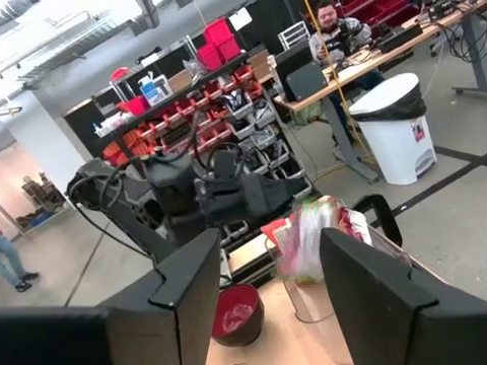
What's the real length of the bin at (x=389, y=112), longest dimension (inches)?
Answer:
24.2 in
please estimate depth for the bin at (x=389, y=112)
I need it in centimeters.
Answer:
186.8 cm
